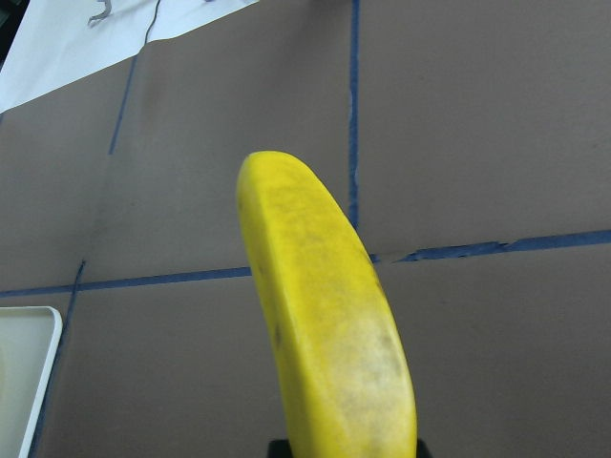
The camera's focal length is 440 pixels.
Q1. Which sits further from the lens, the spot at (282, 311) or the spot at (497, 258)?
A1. The spot at (497, 258).

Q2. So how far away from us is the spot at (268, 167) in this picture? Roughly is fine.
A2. 17 centimetres.

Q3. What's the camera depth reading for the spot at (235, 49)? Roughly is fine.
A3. 61 centimetres.

